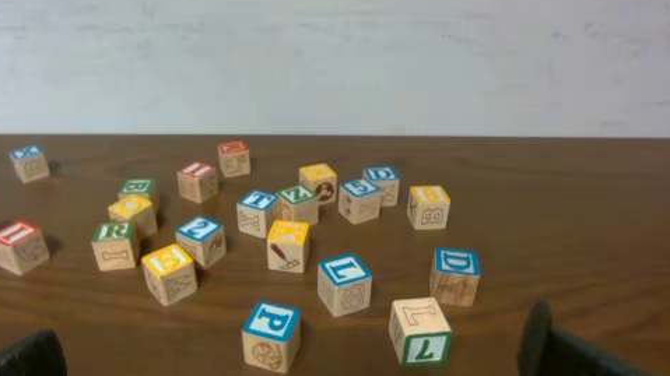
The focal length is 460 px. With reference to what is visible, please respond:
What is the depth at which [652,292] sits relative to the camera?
377mm

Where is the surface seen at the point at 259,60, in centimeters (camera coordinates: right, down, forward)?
(-9.7, -16.2, 57.9)

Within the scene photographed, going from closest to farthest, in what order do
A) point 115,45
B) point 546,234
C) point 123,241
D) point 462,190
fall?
point 123,241 < point 546,234 < point 462,190 < point 115,45

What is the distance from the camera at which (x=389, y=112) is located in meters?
0.62

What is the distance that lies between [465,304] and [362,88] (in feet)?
1.12

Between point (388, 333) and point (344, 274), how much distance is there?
0.167 feet

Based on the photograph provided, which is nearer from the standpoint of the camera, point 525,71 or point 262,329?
point 262,329

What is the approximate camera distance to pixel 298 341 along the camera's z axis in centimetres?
29.8

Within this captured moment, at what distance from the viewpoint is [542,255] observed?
16.24 inches

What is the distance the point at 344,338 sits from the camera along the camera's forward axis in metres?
0.32

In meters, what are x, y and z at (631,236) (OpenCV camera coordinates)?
(0.271, 0.046, 0.443)

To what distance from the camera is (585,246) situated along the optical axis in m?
0.43

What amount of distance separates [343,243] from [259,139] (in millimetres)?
258

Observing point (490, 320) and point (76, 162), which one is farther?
point (76, 162)

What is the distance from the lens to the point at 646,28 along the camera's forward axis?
0.59 metres

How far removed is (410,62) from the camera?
59.2 centimetres

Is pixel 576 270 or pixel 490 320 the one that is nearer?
pixel 490 320

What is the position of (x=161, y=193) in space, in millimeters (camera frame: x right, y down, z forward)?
(-189, 6, 477)

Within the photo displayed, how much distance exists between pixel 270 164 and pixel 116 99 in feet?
0.79

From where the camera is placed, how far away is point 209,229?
368 millimetres

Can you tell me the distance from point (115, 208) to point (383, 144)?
0.35 m

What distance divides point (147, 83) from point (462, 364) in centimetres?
50.3

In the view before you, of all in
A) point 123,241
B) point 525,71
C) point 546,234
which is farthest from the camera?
point 525,71
